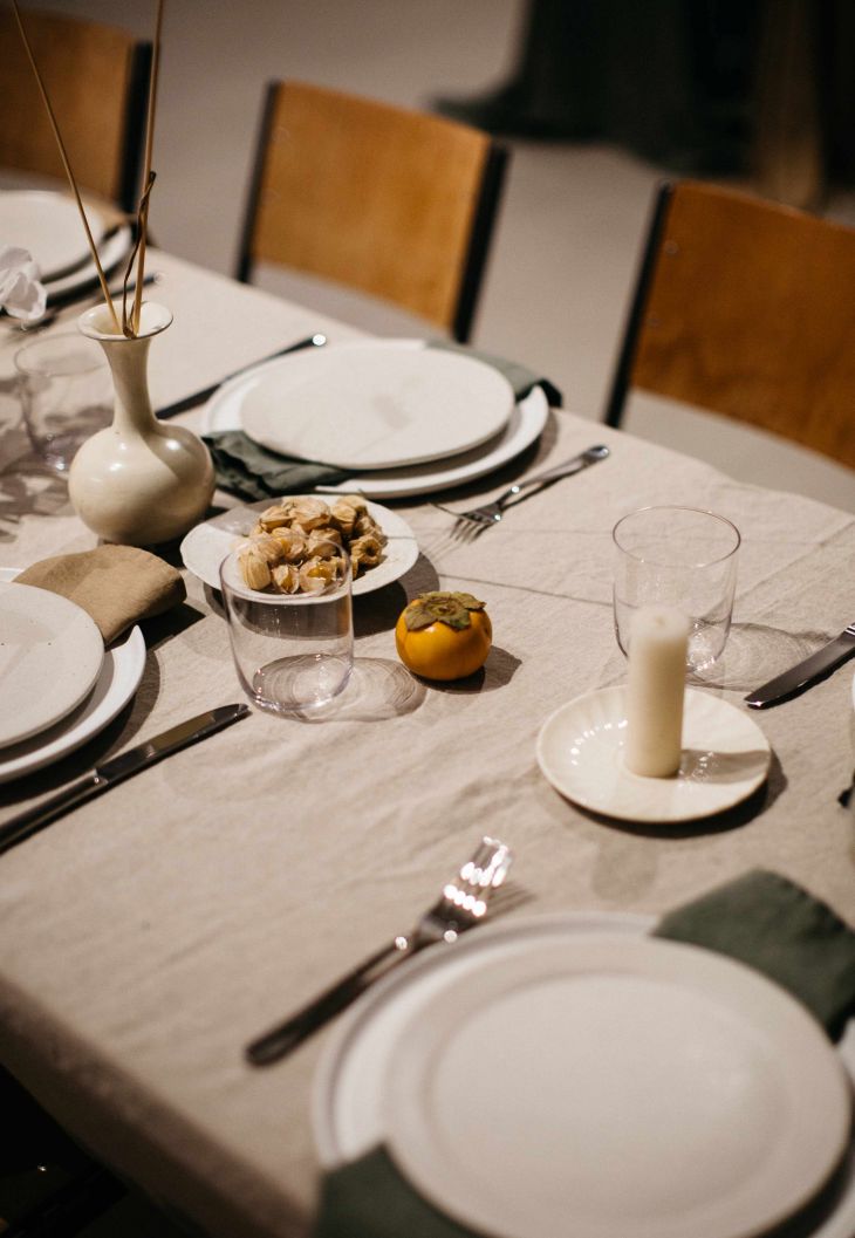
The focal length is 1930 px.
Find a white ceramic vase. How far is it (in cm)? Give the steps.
Position in the image: (137, 449)
Edge pixels: (121, 307), (148, 545)
Size in the image = √((148 − 121)² + (545 − 307)²) = 240 px
True size ≈ 17.5 cm
Distance from the camera = focal length × true size / size in the image = 1930 × 17.5 / 240 = 140.7 cm
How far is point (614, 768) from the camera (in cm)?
122.5
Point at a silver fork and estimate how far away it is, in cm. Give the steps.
Position in the image: (424, 932)
Edge pixels: (254, 1064), (511, 855)
Size in the image = √((511 − 254)² + (1064 − 855)²) = 331 px
True size ≈ 19.4 cm
Distance from the camera = focal length × true size / size in the image = 1930 × 19.4 / 331 = 113.1 cm
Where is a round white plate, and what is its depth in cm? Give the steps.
Position in the image: (412, 474)
Edge pixels: (202, 430), (524, 450)
Size in the image = √((524 − 202)² + (450 − 430)²) = 323 px
True size ≈ 25.5 cm
Distance from the camera = focal length × true size / size in the image = 1930 × 25.5 / 323 = 152.4 cm
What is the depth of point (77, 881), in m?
1.176
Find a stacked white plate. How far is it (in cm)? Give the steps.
Position in the image: (382, 414)
Edge pixels: (212, 401), (541, 426)
Size in the image = √((541 − 212)² + (426 − 401)²) = 330 px
True size ≈ 26.8 cm
Distance from the camera = focal length × true size / size in the image = 1930 × 26.8 / 330 = 156.7 cm
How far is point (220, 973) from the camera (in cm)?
112.2
